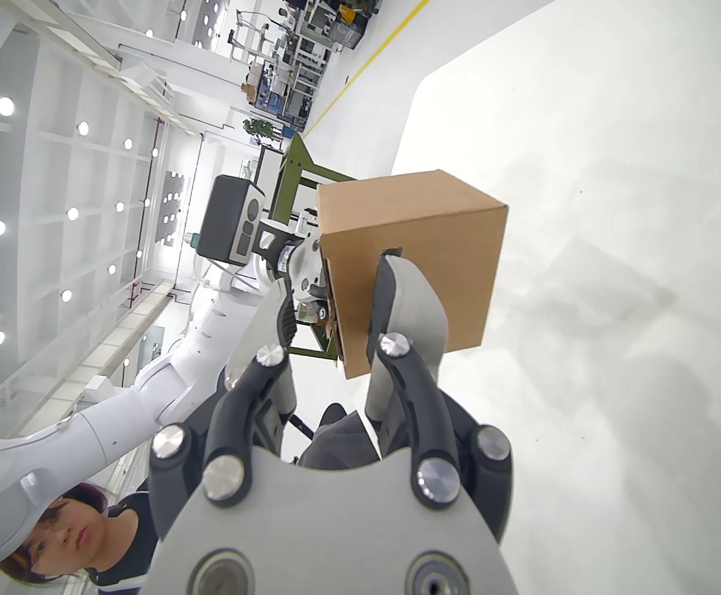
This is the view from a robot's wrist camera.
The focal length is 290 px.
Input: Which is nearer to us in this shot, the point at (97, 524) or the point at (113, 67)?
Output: The point at (97, 524)
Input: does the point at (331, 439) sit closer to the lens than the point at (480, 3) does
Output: Yes
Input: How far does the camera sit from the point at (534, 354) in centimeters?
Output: About 24.2 cm
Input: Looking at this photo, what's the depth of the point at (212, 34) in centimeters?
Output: About 439.5 cm
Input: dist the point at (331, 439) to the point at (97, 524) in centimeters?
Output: About 51.8 cm
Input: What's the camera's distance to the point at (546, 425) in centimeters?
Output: About 22.4 cm
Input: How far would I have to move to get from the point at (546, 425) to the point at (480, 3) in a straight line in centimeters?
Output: About 200.9 cm
